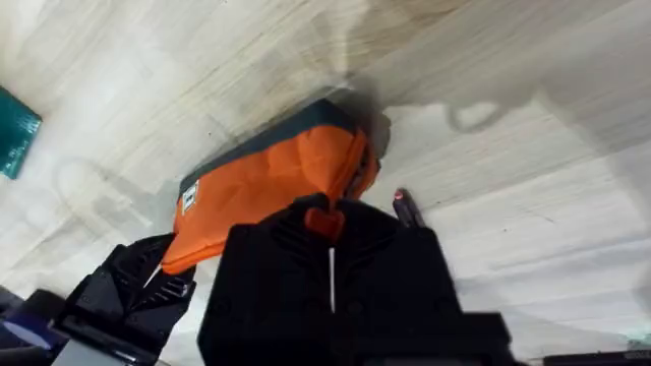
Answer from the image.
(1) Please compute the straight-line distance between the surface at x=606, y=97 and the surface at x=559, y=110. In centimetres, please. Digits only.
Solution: 2.4
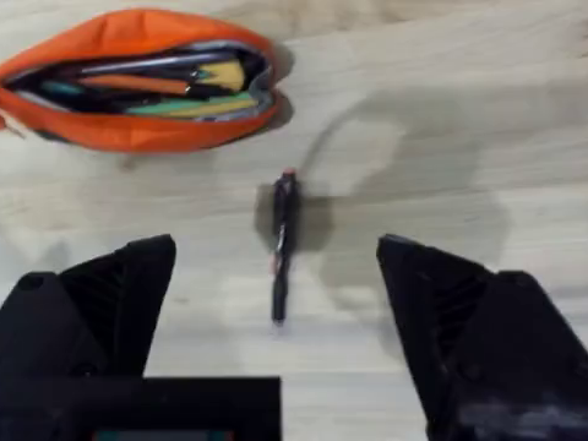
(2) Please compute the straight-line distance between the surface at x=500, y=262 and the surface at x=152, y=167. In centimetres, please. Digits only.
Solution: 29.7
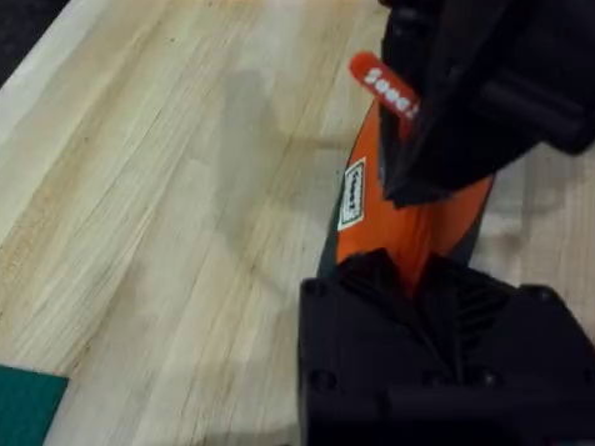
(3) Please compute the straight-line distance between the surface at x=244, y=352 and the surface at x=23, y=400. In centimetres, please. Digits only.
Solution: 12.1
